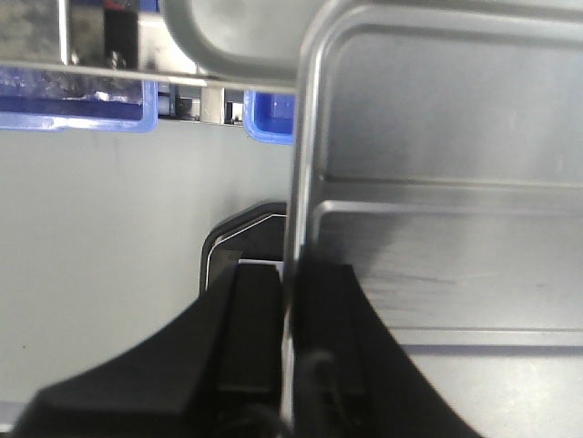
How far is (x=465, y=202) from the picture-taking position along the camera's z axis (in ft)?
0.402

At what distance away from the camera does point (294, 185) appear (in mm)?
118

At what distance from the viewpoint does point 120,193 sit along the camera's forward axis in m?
0.894

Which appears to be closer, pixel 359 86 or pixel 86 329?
pixel 359 86

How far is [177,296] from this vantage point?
0.955 meters

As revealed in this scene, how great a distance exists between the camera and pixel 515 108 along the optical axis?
0.388ft

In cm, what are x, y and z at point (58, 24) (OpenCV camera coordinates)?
(-9.6, -7.6, 19.7)

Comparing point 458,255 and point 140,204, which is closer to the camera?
point 458,255

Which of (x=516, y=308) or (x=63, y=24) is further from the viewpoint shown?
(x=63, y=24)

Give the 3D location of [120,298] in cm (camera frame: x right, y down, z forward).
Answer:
(-34.6, 21.6, 97.9)

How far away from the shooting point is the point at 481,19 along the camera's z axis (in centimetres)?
11.5

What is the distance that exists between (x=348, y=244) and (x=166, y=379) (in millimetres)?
68

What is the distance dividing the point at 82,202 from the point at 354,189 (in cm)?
86.7

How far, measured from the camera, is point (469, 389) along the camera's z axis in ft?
0.477

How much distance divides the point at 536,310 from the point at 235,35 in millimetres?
132

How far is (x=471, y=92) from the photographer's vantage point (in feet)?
0.378

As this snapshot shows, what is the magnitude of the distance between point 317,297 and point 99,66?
6.55 inches

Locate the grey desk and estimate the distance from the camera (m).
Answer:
[109, 255], 0.859 m
